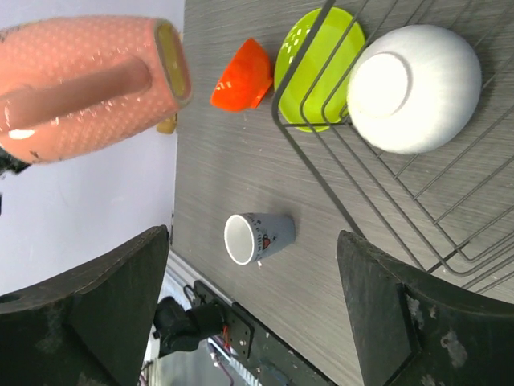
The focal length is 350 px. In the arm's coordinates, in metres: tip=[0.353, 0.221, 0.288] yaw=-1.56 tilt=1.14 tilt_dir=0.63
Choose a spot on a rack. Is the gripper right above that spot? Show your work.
Rack: at (481, 205)
Where the gripper would land: (483, 204)
Error right in the image ≈ -0.001 m
Error up in the image ≈ -0.001 m
Image right, in the arm's axes = (cos(yaw), sin(yaw)) = (cos(-1.56), sin(-1.56)) = (0.011, -1.000)
Image up, in the arm's axes = (-sin(yaw), cos(yaw)) = (1.000, 0.011)
Move = error right · image right + error up · image up = -0.001 · (0.011, -1.000) + (-0.001) · (1.000, 0.011) = (-0.001, 0.001) m
Target = tip + move = (0.353, 0.221) + (-0.001, 0.001) = (0.352, 0.222) m
Length of the move = √((-0.001)² + 0.001²) = 0.001 m
Lined up (within 0.02 m)? 0.001 < 0.02, so yes
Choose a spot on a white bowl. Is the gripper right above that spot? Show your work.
White bowl: at (417, 74)
Where the gripper would land: (483, 204)
Error right in the image ≈ -0.023 m
Error up in the image ≈ 0.107 m
Image right, in the arm's axes = (cos(yaw), sin(yaw)) = (cos(-1.56), sin(-1.56)) = (0.011, -1.000)
Image up, in the arm's axes = (-sin(yaw), cos(yaw)) = (1.000, 0.011)
Move = error right · image right + error up · image up = -0.023 · (0.011, -1.000) + 0.107 · (1.000, 0.011) = (0.107, 0.024) m
Target = tip + move = (0.353, 0.221) + (0.107, 0.024) = (0.460, 0.245) m
Length of the move = √(0.107² + 0.024²) = 0.110 m
Lined up (within 0.02 m)? 0.110 ≥ 0.02, so no
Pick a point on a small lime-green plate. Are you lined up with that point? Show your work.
Small lime-green plate: at (339, 19)
Where the gripper would land: (483, 204)
Error right in the image ≈ -0.148 m
Error up in the image ≈ 0.210 m
Image right, in the arm's axes = (cos(yaw), sin(yaw)) = (cos(-1.56), sin(-1.56)) = (0.011, -1.000)
Image up, in the arm's axes = (-sin(yaw), cos(yaw)) = (1.000, 0.011)
Move = error right · image right + error up · image up = -0.148 · (0.011, -1.000) + 0.210 · (1.000, 0.011) = (0.208, 0.150) m
Target = tip + move = (0.353, 0.221) + (0.208, 0.150) = (0.561, 0.371) m
Length of the move = √(0.208² + 0.150²) = 0.256 m
Lined up (within 0.02 m)? 0.256 ≥ 0.02, so no
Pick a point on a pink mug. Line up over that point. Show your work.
Pink mug: at (76, 80)
Where the gripper would land: (483, 204)
Error right in the image ≈ -0.079 m
Error up in the image ≈ 0.073 m
Image right, in the arm's axes = (cos(yaw), sin(yaw)) = (cos(-1.56), sin(-1.56)) = (0.011, -1.000)
Image up, in the arm's axes = (-sin(yaw), cos(yaw)) = (1.000, 0.011)
Move = error right · image right + error up · image up = -0.079 · (0.011, -1.000) + 0.073 · (1.000, 0.011) = (0.072, 0.080) m
Target = tip + move = (0.353, 0.221) + (0.072, 0.080) = (0.425, 0.301) m
Length of the move = √(0.072² + 0.080²) = 0.108 m
Lined up before moving (within 0.02 m)? 0.108 ≥ 0.02, so no
